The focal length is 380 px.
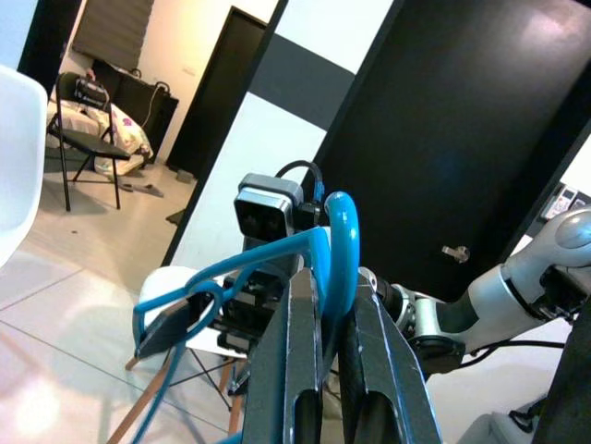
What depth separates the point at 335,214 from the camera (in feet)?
0.27

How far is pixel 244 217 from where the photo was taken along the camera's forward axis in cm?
26.1

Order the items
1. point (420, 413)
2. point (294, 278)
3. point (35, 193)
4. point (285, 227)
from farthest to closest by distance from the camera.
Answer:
point (35, 193) > point (285, 227) > point (294, 278) > point (420, 413)

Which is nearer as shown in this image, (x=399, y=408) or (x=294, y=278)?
(x=399, y=408)

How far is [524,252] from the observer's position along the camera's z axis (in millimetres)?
345

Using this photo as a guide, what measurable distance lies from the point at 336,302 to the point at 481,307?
1.109 ft

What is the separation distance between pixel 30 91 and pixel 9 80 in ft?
0.19

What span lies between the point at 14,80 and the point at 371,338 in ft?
3.91

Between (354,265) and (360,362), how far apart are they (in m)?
0.02

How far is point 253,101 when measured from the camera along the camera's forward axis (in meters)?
1.15

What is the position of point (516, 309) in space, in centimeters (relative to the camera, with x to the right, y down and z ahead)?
(20.0, 8.2, 34.4)

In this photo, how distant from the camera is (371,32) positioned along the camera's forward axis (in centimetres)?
111.0

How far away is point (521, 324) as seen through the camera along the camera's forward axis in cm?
34.7

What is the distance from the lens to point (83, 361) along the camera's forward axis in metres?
1.21

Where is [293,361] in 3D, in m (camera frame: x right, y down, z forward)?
(-0.001, 0.026, 0.068)

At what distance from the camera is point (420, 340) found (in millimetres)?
387

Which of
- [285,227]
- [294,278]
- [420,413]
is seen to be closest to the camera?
[420,413]

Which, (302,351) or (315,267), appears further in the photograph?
(315,267)

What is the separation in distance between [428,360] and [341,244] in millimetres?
365

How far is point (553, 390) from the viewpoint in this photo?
0.26m

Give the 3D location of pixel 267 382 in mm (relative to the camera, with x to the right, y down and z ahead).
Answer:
(-6, 29, 67)

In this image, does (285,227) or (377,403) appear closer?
(377,403)
